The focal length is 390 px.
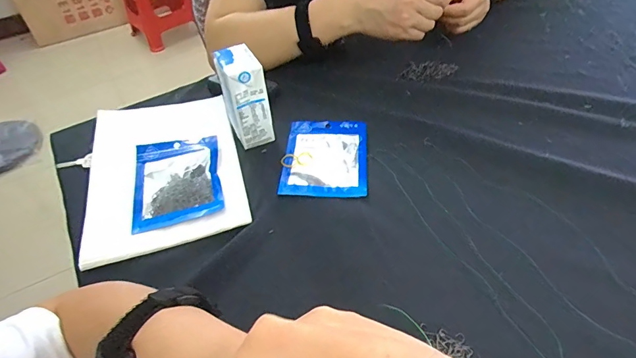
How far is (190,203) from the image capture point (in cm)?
41.9

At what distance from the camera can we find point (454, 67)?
1.933 ft

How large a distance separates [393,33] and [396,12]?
2.9cm

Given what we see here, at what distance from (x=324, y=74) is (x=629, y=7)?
57.2cm

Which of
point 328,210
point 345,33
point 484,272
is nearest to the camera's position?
point 484,272

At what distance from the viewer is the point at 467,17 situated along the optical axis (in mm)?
572

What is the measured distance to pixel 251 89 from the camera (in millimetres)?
438

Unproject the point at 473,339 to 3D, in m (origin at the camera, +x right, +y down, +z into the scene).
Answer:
(0.124, 0.128, 0.314)

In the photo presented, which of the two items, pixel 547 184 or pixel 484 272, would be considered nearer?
pixel 484 272

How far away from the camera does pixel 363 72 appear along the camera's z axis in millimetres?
577

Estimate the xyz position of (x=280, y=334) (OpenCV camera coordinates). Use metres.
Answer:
(-0.010, 0.041, 0.104)

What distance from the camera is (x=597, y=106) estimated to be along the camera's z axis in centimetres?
49.9

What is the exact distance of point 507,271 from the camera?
1.155 feet

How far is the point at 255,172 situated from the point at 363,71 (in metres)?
0.238

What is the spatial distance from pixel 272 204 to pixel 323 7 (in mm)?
299

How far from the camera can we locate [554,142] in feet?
1.513

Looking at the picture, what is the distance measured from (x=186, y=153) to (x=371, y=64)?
297mm

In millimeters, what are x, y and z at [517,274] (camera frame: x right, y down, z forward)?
(178, 85, 350)

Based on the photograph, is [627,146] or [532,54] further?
[532,54]

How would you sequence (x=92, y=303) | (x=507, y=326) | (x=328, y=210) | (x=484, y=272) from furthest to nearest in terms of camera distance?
(x=328, y=210) > (x=484, y=272) > (x=507, y=326) > (x=92, y=303)

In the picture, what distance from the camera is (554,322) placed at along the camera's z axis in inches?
12.59

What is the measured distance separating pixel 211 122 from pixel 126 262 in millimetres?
292

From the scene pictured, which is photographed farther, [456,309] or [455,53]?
[455,53]
